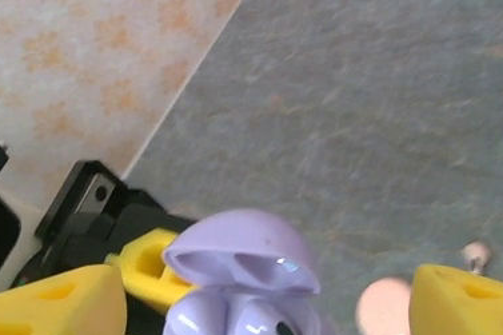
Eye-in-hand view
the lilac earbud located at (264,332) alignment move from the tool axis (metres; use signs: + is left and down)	(0.001, 0.032)
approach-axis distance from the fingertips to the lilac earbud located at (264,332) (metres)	0.017
